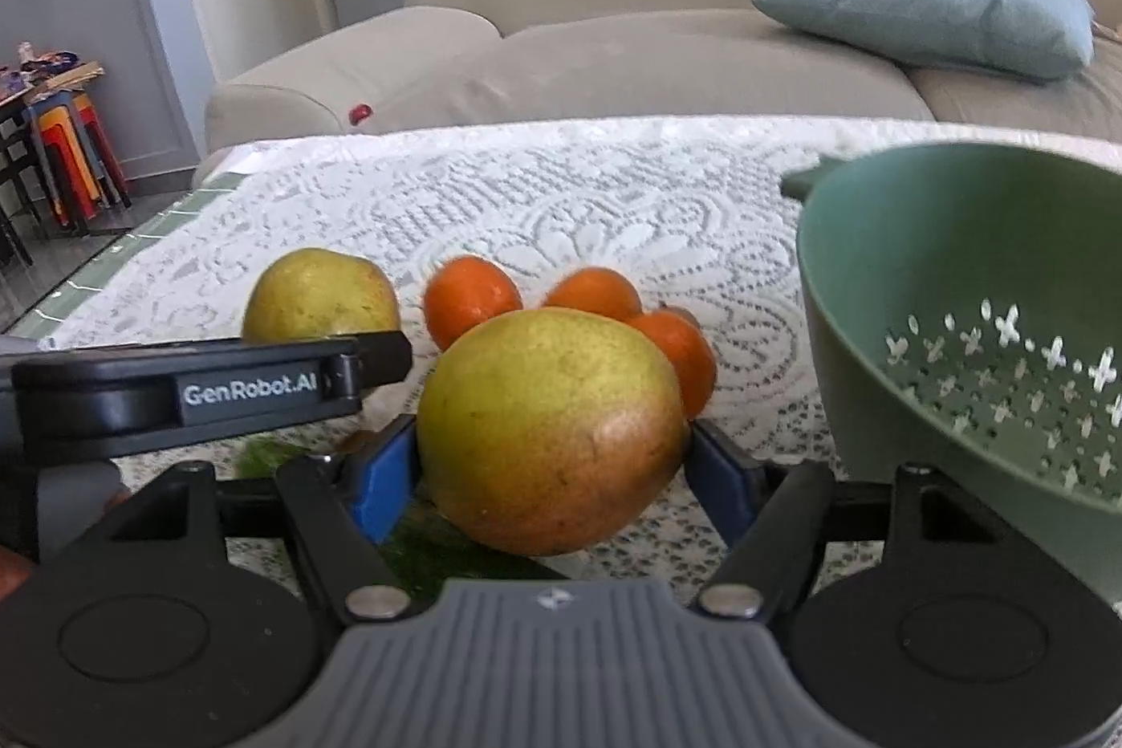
Question: How wide should I open the fingers to get around the green fruit at column 549, row 416? Use a full sentence.
Answer: To fit around the green fruit at column 549, row 416, the fingers should spread 5.7 cm.

Question: Measure how far the green fruit at column 549, row 416 and the blue cushion at column 928, row 10 are from each other. Use a full sentence.
Answer: The real-world distance between the green fruit at column 549, row 416 and the blue cushion at column 928, row 10 is approximately 70.0 cm.

Question: Looking at this photo, is the blue cushion at column 928, row 10 or the green fruit at column 549, row 416 farther from where the picture was taken? Use a full sentence.
Answer: Comparing the blue cushion at column 928, row 10 with the green fruit at column 549, row 416, the object at greater depth is the blue cushion.

